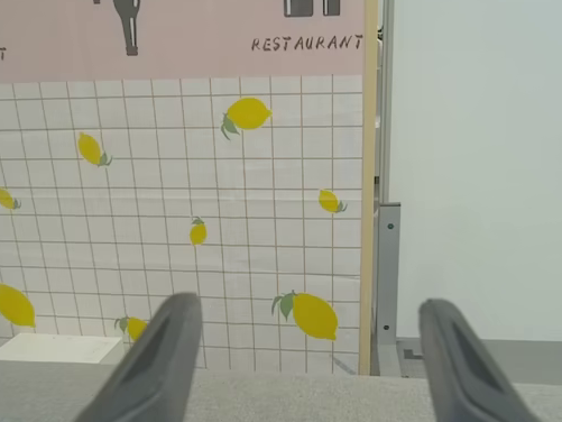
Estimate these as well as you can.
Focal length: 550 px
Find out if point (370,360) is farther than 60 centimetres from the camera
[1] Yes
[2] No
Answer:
[1] Yes
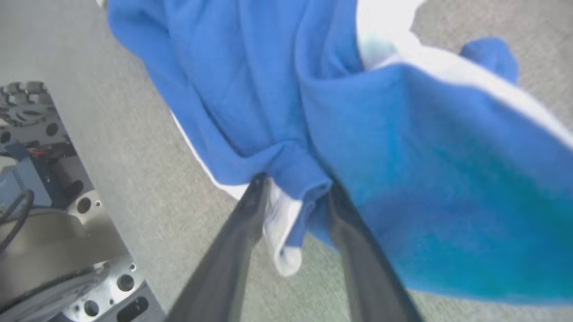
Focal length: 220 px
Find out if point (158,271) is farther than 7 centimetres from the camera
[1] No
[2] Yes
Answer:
[2] Yes
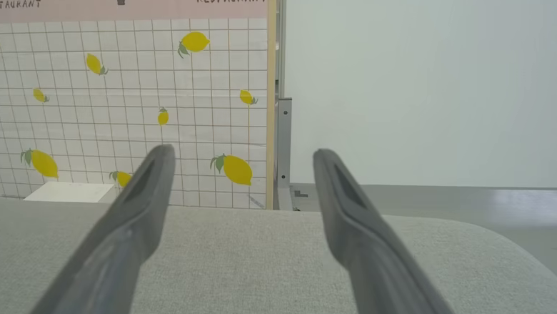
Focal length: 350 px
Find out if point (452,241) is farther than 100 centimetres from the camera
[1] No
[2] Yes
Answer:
[1] No
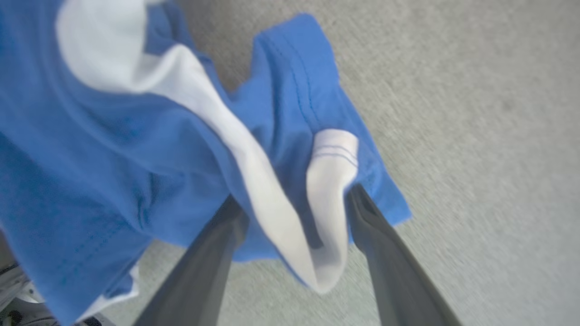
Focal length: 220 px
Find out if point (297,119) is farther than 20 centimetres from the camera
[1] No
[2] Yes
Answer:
[1] No
